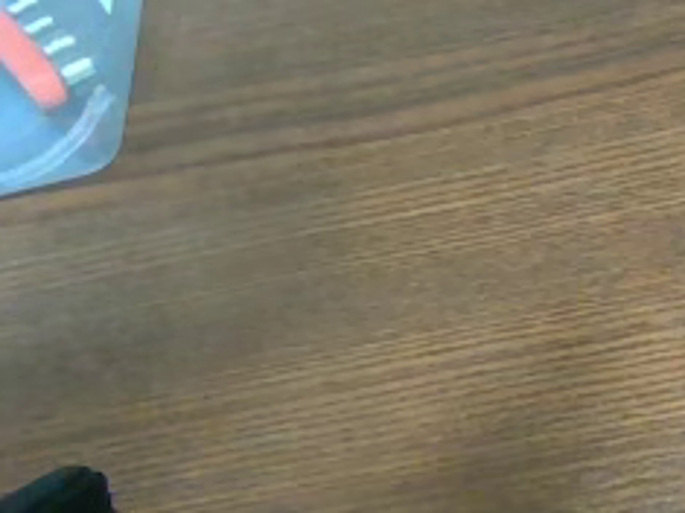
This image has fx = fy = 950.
Query: Estimate how far from the lens the surface at (456,269) is.
A: 240 millimetres
B: 140 millimetres
Result: A: 240 millimetres
Query: Estimate how far from the lens the surface at (100,348) is.
A: 185 millimetres
B: 372 millimetres
C: 262 millimetres
D: 130 millimetres
Result: C: 262 millimetres
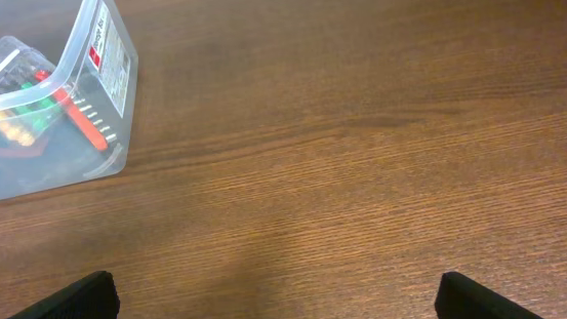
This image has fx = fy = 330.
Query: Estimate how far from the lens the surface at (549,198) is.
A: 222 millimetres
B: 60 millimetres
C: 116 millimetres
Result: A: 222 millimetres
Query: Estimate how far from the lens the surface at (175,66) is.
A: 703 millimetres
B: 349 millimetres
Result: B: 349 millimetres
